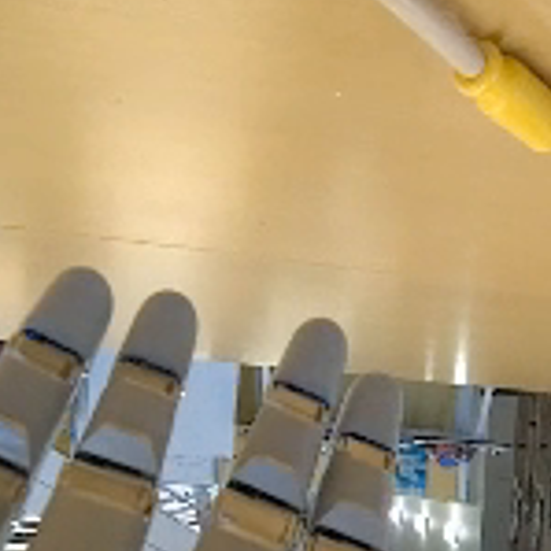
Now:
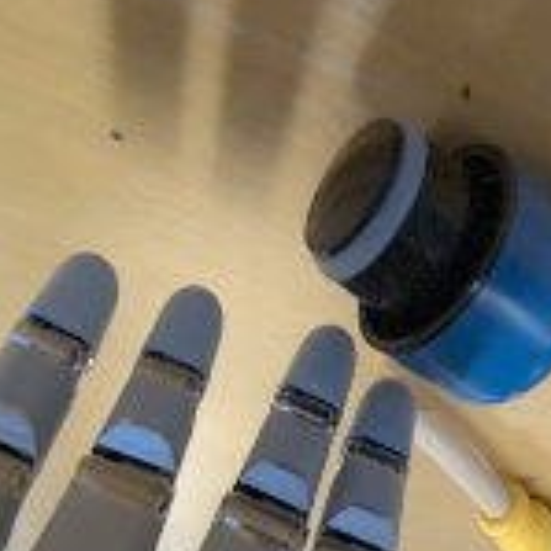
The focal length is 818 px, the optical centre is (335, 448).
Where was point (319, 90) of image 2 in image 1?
out of view
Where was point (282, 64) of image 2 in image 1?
out of view
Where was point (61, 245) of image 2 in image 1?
out of view
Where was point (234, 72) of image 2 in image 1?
out of view
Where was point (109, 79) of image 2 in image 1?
out of view
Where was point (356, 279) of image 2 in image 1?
out of view
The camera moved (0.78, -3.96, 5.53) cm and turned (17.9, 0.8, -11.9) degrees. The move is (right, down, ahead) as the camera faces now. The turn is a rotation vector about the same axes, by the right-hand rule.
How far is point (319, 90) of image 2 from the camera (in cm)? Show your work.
In image 1: out of view, so can't triangulate
Depth ≈ 16.1 cm
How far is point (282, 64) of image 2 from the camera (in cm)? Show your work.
In image 1: out of view, so can't triangulate
Depth ≈ 15.9 cm
